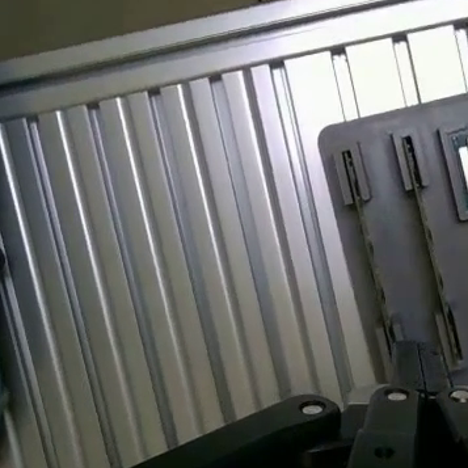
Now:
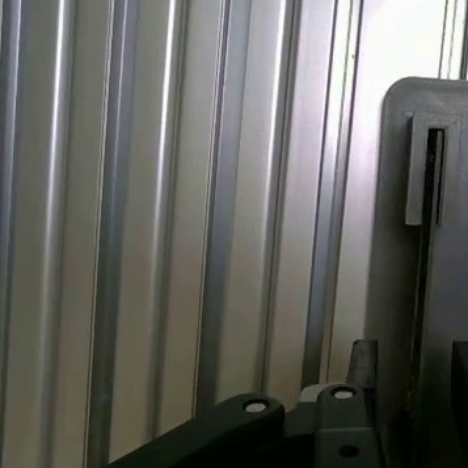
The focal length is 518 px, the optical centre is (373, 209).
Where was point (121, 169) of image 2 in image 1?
[187, 225]
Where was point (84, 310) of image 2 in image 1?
[191, 309]
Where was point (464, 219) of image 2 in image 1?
[381, 193]
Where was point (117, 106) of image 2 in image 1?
[175, 192]
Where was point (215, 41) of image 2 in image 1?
[217, 139]
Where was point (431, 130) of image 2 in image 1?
[343, 153]
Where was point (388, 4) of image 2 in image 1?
[304, 90]
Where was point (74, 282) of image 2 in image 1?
[181, 295]
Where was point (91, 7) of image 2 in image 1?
[144, 142]
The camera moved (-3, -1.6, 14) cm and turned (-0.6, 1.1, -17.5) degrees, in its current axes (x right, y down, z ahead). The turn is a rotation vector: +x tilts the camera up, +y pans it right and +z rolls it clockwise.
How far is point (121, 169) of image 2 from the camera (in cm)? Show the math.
In image 1: (187, 225)
Lens distortion: small
Without the rotation = (187, 225) rotated by (0.6, -1.1, 17.5) degrees = (180, 161)
Parallax in x = 180 − 121 = 59 px
Pixels from centre = 180 − 373 = -193 px
Depth = (focal length × move right − pixels from centre × move ahead) / parallax = (518 × (-3) − (-193) × 14) / 59 = (-1554 − (-2702)) / 59 = 1148 / 59 = 19.5 cm
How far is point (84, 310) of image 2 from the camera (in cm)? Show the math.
In image 1: (191, 309)
Lens distortion: small
Without the rotation = (191, 309) rotated by (0.6, -1.1, 17.5) degrees = (159, 243)
Parallax in x = 159 − 84 = 75 px
Pixels from centre = 159 − 373 = -214 px
Depth = (focal length × move right − pixels from centre × move ahead) / parallax = (518 × (-3) − (-214) × 14) / 75 = (-1554 − (-2996)) / 75 = 1442 / 75 = 19.2 cm
